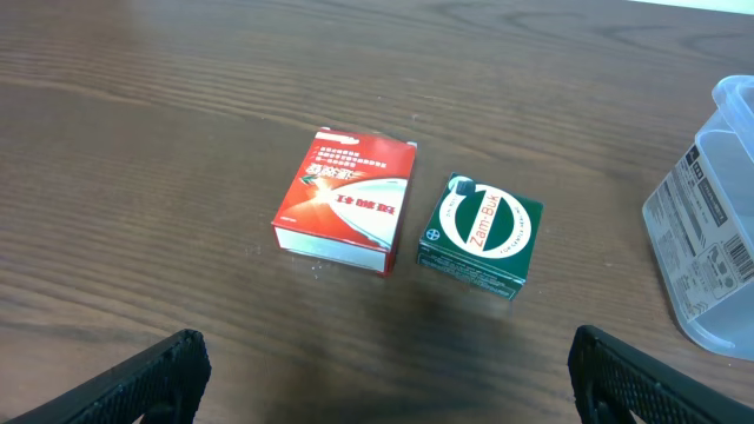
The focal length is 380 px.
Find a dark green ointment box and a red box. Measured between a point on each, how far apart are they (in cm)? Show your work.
Dark green ointment box: at (480, 231), depth ~ 22.7 cm
Red box: at (336, 225), depth ~ 22.1 cm
Gap across the image ~ 8.4 cm
Depth gap = 22.7 - 22.1 = 0.6 cm
Total distance = sqrt(gap across the image**2 + depth gap**2) = sqrt(8.4**2 + 0.6**2) = 8.4 cm
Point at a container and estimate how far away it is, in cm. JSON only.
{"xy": [698, 211], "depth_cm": 20.4}
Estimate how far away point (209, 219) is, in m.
0.26
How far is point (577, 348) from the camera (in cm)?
9.2
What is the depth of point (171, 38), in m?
0.39
